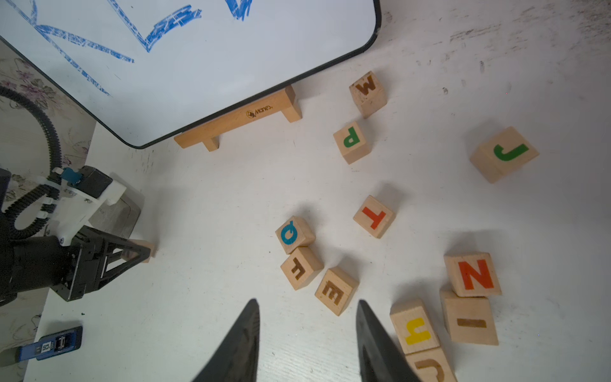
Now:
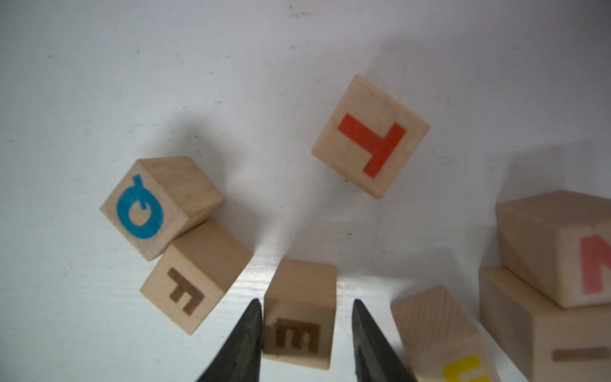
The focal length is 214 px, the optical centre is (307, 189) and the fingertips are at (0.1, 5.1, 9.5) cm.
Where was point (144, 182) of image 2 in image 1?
[293, 223]
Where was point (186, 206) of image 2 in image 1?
[305, 234]
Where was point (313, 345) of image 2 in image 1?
[337, 300]
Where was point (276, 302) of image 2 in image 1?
[328, 275]
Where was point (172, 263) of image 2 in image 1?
[295, 255]
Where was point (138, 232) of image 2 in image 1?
[286, 241]
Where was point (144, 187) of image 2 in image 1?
[293, 225]
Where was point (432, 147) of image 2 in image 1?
[409, 225]
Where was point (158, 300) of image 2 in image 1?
[286, 271]
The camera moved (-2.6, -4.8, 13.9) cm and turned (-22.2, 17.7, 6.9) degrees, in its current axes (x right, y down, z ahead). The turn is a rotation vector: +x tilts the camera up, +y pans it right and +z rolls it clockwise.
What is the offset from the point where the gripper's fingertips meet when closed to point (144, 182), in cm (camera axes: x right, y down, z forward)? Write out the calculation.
In image 1: (293, 223)
Lens distortion: small
With the camera's turn undone = (293, 223) rotated by (22.2, -17.7, -6.9) degrees = (221, 144)
Parallax in x = 221 - 144 = 77 px
Pixels from centre = 221 - 307 = -86 px
Depth = (focal length * move right - pixels from centre * move ahead) / parallax = (214 * (-2.6) - (-86) * 13.9) / 77 = (-556.4 - (-1195.4)) / 77 = 639 / 77 = 8.3 cm
Right of the camera = (x - centre x) * depth / focal length = (144 - 307) * 8.3 / 214 = -6.3 cm
Down from the camera = (y - centre y) * depth / focal length = (182 - 189) * 8.3 / 214 = -0.3 cm
From the fingertips = (right, down, depth) - fingertips = (-6.3, -0.3, 8.3) - (0.1, 5.1, 9.5) = (-6.4, -5.4, -1.2) cm
Between the fingers? no
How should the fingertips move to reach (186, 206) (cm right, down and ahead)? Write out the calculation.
In image 1: (305, 234)
Lens distortion: small, but non-square pixels can throw off triangulation
Depth by eye: about 8.8 cm
Right of the camera = (x - centre x) * depth / focal length = (186 - 307) * 8.8 / 214 = -5.0 cm
Down from the camera = (y - centre y) * depth / focal length = (206 - 189) * 8.8 / 214 = 0.7 cm
From the fingertips = (right, down, depth) - fingertips = (-5.0, 0.7, 8.8) - (0.1, 5.1, 9.5) = (-5.1, -4.4, -0.7) cm
Between the fingers? no
